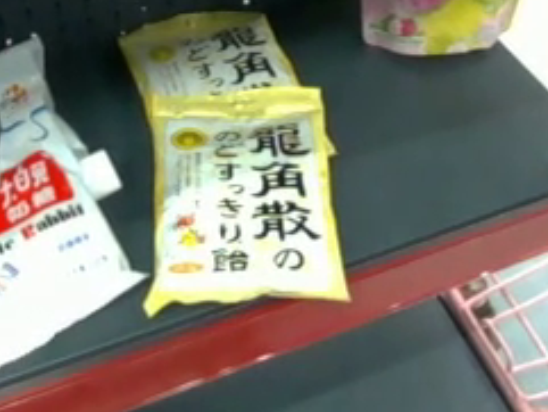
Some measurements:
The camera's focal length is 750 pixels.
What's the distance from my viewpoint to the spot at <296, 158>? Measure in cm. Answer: 55.0 centimetres
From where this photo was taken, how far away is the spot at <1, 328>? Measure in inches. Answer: 18.4 inches
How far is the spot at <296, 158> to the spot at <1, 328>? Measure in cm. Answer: 23.4 centimetres
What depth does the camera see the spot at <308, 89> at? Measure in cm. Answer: 59.9 centimetres
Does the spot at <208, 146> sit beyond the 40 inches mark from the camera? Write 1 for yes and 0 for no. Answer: 0
